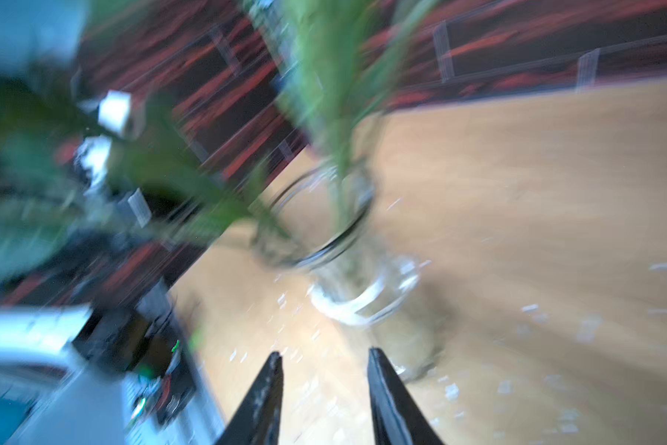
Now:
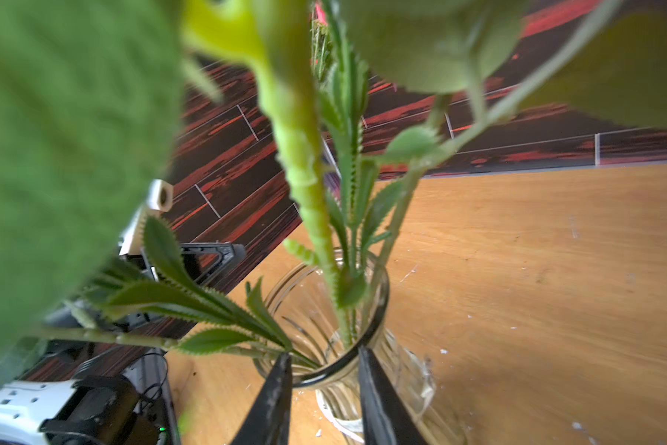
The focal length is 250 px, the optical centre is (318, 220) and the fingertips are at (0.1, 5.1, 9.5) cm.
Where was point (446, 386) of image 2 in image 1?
[425, 288]
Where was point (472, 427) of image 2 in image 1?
[445, 317]
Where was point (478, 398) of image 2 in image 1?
[451, 295]
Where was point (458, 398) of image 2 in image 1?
[434, 296]
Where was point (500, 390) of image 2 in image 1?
[470, 287]
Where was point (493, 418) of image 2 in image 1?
[462, 308]
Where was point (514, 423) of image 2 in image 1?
[479, 311]
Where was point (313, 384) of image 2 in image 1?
[310, 262]
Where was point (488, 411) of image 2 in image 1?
[459, 304]
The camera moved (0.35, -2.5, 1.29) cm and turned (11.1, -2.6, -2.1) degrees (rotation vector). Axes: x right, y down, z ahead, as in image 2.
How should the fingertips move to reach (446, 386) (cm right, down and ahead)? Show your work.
Same point in image 1: (425, 288)
Lens distortion: small, but non-square pixels can throw off triangulation
Estimated depth: about 27.8 cm
Right of the camera: about 14.2 cm
Down from the camera: about 17.2 cm
From the fingertips = (right, down, depth) - fingertips = (14.2, 17.2, 27.8) - (0.1, 5.1, 9.5) = (14.1, 12.1, 18.3) cm
Is that point where the fingertips would close? no
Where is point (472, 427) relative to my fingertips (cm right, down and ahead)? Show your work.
Same point in image 1: (445, 317)
Lens distortion: small, but non-square pixels can throw off triangulation
Estimated depth: about 24.3 cm
Right of the camera: about 14.9 cm
Down from the camera: about 18.8 cm
From the fingertips = (right, down, depth) - fingertips = (14.9, 18.8, 24.3) - (0.1, 5.1, 9.5) = (14.8, 13.7, 14.8) cm
Is that point where the fingertips would close? no
